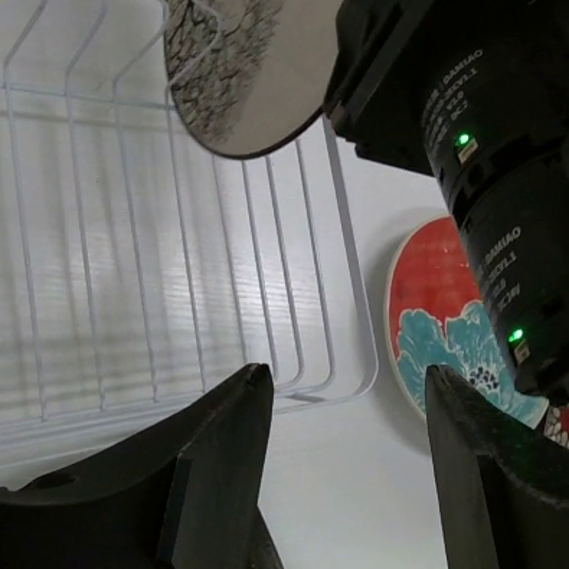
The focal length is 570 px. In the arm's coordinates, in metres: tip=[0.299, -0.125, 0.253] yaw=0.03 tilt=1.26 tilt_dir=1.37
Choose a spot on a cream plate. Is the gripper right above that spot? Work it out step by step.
Cream plate: pixel (242, 59)
Where the gripper would land: (128, 434)
Error right in the picture: about 0.005 m
Error up in the picture: about 0.180 m
Picture right, in the arm's axes = (cos(yaw), sin(yaw)) = (cos(0.03), sin(0.03)) = (1.000, 0.030)
Picture up, in the arm's axes = (-sin(yaw), cos(yaw)) = (-0.030, 1.000)
Move = error right * picture right + error up * picture up = 0.005 * (1.000, 0.030) + 0.180 * (-0.030, 1.000) = (0.000, 0.180) m
Target = tip + move = (0.299, -0.125) + (0.000, 0.180) = (0.299, 0.055) m
Length of the move = sqrt(0.000^2 + 0.180^2) = 0.180 m
Lined up (within 0.02 m)? 0.180 >= 0.02, so no
